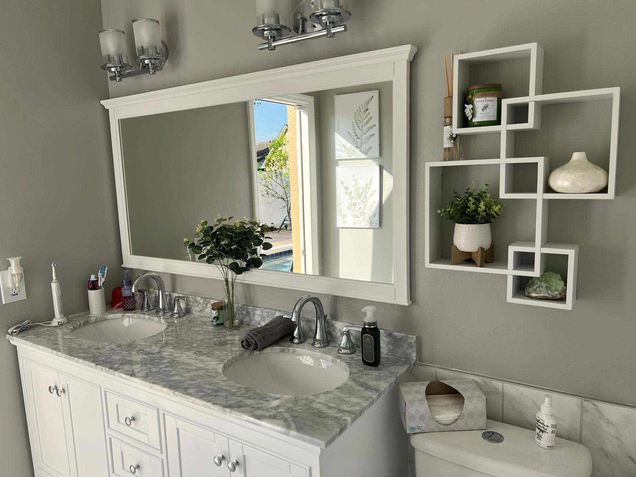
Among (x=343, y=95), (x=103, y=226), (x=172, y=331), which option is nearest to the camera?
(x=343, y=95)

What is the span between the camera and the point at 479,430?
4.52ft

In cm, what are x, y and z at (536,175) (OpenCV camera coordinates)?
(63, -18, 133)

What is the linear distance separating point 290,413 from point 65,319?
4.56ft

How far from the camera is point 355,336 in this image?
167 centimetres

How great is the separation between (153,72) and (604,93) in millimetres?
1712

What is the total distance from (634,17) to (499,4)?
1.10ft

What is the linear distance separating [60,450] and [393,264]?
1592 millimetres

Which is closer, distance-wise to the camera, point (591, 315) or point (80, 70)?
point (591, 315)

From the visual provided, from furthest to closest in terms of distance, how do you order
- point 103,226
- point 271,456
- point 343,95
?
1. point 103,226
2. point 343,95
3. point 271,456

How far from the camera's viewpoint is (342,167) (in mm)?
1602

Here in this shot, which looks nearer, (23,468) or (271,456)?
(271,456)

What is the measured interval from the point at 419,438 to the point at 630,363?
0.61m

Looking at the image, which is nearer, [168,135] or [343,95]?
[343,95]

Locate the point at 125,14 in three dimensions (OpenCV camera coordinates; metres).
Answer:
(-0.91, -1.06, 2.20)

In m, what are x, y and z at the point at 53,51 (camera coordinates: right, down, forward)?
(-1.20, -0.85, 2.12)

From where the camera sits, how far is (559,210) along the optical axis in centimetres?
130

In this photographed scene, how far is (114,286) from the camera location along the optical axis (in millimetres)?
2416

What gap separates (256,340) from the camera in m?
1.64

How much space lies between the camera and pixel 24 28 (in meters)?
2.00

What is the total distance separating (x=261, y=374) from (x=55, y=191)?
1322 mm

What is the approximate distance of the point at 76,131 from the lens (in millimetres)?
2215

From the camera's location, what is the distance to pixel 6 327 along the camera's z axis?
2010mm
